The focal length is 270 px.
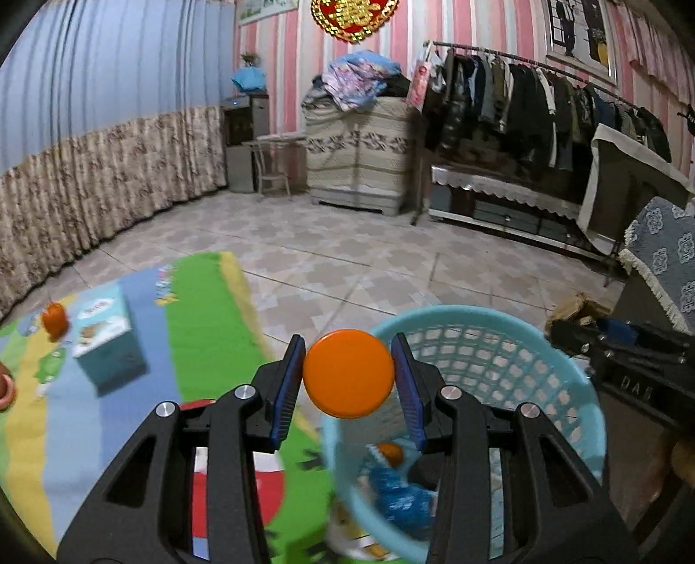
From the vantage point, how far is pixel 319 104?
1621 mm

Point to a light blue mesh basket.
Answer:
(501, 347)

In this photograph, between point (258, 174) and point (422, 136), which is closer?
point (422, 136)

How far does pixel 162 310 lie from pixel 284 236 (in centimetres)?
136.3

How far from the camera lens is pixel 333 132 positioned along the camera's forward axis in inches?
67.09

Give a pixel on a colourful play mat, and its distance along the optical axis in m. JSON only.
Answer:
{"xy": [202, 330], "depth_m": 0.244}

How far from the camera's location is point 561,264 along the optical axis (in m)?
1.39

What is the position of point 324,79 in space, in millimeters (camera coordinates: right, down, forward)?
(-165, -1441, 1541)

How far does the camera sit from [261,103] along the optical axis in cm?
210.0

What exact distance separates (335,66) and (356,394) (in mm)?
2075

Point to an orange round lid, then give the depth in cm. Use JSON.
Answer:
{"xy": [348, 374], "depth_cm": 10.3}

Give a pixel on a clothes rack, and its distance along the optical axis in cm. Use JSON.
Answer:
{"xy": [545, 110], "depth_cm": 103.2}

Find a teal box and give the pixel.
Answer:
[105,338]

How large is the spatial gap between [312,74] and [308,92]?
558 millimetres

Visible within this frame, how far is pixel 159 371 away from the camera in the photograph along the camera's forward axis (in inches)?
7.55

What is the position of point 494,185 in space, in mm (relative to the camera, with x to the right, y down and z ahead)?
(974, -633, 1528)

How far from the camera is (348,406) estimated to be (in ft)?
0.32

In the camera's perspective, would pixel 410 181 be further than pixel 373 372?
Yes

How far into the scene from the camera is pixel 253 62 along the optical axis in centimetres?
190.5

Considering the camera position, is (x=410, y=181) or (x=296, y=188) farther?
(x=296, y=188)

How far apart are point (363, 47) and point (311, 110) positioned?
2.654 feet

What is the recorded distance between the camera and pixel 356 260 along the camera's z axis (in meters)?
1.34
